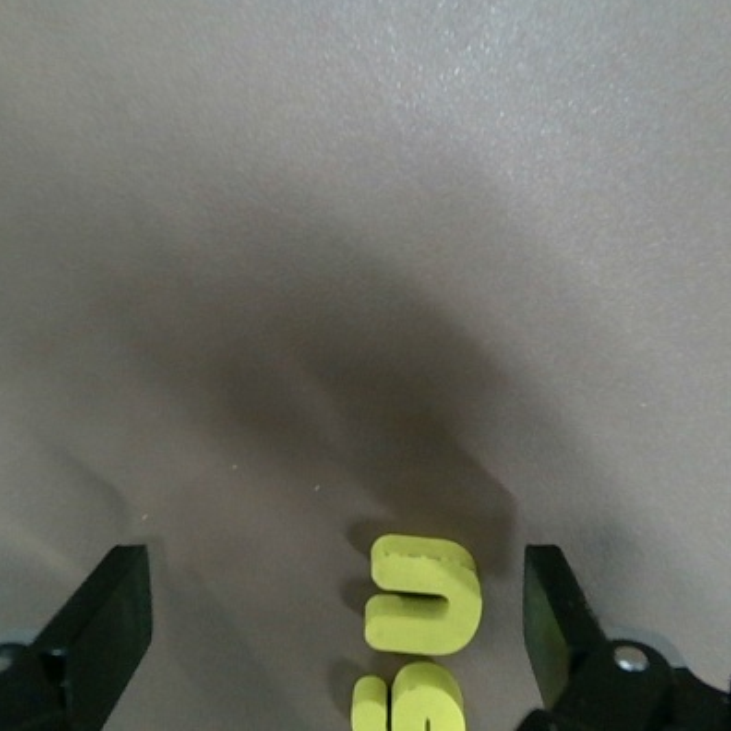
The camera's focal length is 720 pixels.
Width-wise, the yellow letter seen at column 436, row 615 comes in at 2.1 centimeters.
